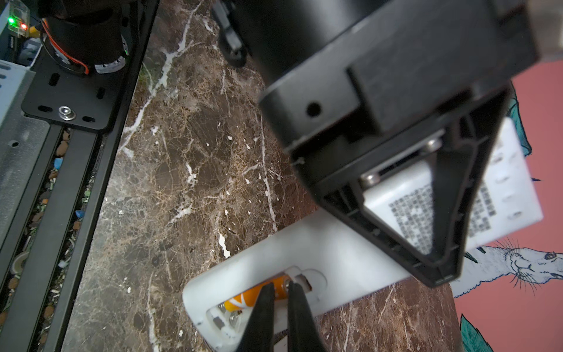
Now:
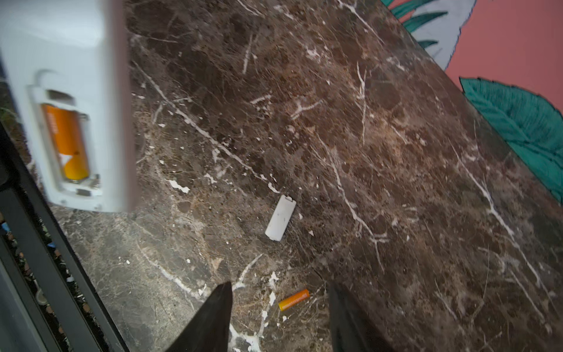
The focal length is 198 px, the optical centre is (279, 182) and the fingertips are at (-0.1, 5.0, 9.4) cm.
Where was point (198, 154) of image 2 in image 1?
[256, 228]
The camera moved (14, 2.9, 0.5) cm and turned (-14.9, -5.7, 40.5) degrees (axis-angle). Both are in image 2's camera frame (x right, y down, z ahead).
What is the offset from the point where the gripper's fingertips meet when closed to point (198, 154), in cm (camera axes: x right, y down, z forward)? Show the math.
Same point in image 1: (256, 228)
Lens distortion: small
Corrected for the turn = (256, 228) rotated by (14.9, 5.7, -40.5) degrees = (292, 177)
Shift in x = 292 − 198 = 94 px
Pixels from centre = 292 − 279 = 13 px
Depth = (focal length × move right − pixels from centre × move ahead) / shift = (198 × 14 − 13 × 0.5) / 94 = (2772 − 6.5) / 94 = 2765.5 / 94 = 29.4 cm
Right of the camera ≈ -12.1 cm
Down from the camera ≈ -3.9 cm
From the fingertips = (right, down, depth) − fingertips = (-12.1, -3.9, 29.4) − (-0.1, 5.0, 9.4) = (-12.0, -8.9, 20.0) cm
Between the fingers? no
